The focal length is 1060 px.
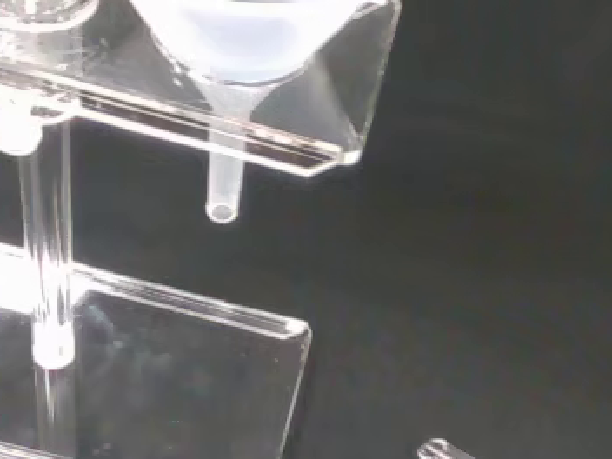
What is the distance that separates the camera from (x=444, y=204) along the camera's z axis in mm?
534

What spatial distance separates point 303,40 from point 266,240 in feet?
0.759

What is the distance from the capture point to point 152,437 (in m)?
0.420

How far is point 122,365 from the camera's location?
439 millimetres

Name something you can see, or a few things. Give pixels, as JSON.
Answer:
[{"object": "clear stand", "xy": [25, 362]}]

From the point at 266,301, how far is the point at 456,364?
0.089 metres

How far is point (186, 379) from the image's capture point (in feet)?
1.442

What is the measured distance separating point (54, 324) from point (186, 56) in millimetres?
166

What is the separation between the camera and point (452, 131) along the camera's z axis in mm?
572

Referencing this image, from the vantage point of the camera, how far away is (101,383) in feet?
1.418

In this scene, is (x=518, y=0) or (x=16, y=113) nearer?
(x=16, y=113)

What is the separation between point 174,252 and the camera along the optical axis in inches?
19.12

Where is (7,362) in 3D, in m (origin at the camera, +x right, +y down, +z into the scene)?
(-0.120, 0.054, 0.432)

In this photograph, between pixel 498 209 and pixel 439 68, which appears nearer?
pixel 498 209

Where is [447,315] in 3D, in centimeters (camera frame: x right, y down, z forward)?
(6.5, 4.0, 48.7)

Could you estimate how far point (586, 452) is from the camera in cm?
44.8

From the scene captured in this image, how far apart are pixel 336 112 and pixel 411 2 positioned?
0.381 m

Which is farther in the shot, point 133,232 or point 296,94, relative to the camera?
point 133,232
